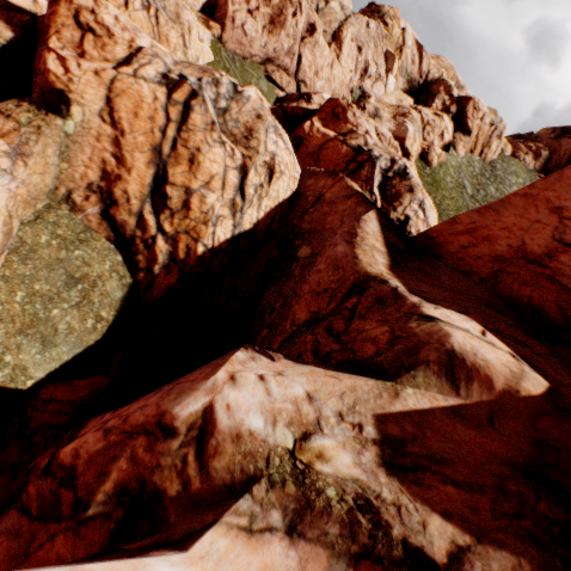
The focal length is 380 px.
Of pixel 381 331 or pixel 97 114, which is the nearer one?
pixel 381 331

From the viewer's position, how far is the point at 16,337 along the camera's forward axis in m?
11.5

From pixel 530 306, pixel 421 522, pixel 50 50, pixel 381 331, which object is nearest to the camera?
pixel 421 522

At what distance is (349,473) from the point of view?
7066 millimetres

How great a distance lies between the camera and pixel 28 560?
21.2ft

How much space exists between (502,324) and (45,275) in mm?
15068

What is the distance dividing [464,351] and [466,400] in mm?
1199

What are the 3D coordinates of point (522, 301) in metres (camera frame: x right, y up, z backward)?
(10.88, -0.73, -16.91)

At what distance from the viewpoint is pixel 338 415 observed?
8025 mm

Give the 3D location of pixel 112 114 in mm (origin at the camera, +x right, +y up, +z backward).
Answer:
(-6375, 6393, -14496)

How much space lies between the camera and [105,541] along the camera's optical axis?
21.1 feet

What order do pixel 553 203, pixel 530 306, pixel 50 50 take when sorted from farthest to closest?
pixel 553 203 → pixel 530 306 → pixel 50 50

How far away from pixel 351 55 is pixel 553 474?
110 feet

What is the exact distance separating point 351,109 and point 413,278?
1541 centimetres

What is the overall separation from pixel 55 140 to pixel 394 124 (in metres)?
31.5

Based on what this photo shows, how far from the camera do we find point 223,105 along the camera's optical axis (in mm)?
16908

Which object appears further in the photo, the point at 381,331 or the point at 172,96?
the point at 172,96

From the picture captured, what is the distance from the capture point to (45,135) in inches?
525

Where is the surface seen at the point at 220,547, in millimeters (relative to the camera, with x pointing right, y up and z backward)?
(-916, -3758, -5627)

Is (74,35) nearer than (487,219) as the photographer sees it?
Yes

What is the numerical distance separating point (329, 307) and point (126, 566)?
9581 mm

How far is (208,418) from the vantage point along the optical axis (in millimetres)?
7211

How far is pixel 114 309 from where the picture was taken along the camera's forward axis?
14058mm
